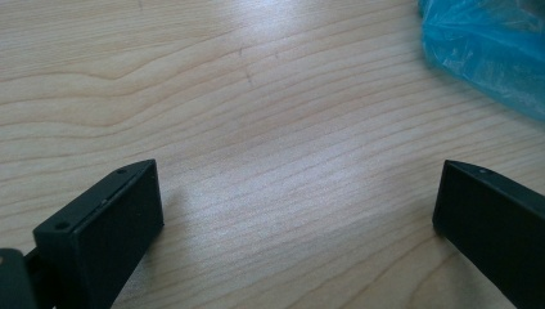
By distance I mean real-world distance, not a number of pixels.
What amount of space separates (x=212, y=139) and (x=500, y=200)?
9.1cm

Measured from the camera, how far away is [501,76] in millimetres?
119

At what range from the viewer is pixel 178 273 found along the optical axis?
0.089 metres

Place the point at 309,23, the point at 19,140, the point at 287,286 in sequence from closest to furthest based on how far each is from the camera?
the point at 287,286, the point at 19,140, the point at 309,23

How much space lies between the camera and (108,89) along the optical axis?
0.399 ft

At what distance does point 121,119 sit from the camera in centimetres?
11.5

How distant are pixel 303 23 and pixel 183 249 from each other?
11.7cm

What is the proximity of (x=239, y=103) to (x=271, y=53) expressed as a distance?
0.032 meters

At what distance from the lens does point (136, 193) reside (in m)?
0.071

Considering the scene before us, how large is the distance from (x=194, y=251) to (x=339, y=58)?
0.103 m

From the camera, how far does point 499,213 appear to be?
2.53 inches

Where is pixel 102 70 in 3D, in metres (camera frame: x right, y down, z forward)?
(-0.077, -0.038, 0.127)

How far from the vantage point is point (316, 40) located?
13.4 cm

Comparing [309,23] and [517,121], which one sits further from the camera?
[309,23]

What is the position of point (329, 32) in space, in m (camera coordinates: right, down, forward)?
(0.029, -0.060, 0.137)

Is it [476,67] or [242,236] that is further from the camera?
[476,67]

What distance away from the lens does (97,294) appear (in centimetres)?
5.8

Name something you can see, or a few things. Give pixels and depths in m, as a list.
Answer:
- bag (489,52): 0.122 m
